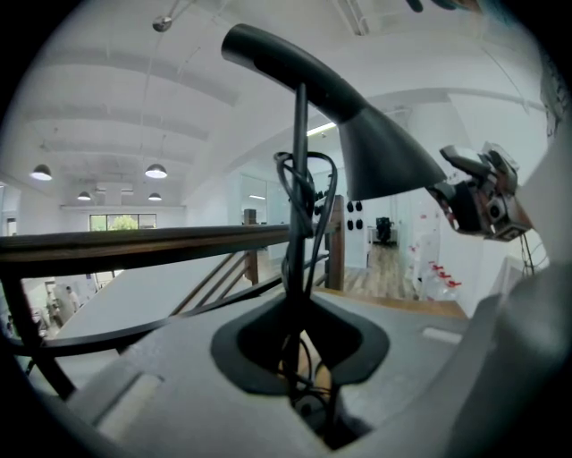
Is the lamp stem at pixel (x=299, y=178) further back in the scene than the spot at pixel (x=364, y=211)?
no
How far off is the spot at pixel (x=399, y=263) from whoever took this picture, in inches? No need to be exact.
111 in
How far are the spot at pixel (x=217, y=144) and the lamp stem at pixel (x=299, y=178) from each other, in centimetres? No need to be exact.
365 cm
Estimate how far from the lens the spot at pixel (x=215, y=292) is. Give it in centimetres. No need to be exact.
159 cm
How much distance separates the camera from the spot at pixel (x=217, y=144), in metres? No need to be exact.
2.68 m
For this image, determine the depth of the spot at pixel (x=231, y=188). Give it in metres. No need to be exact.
2.98 m
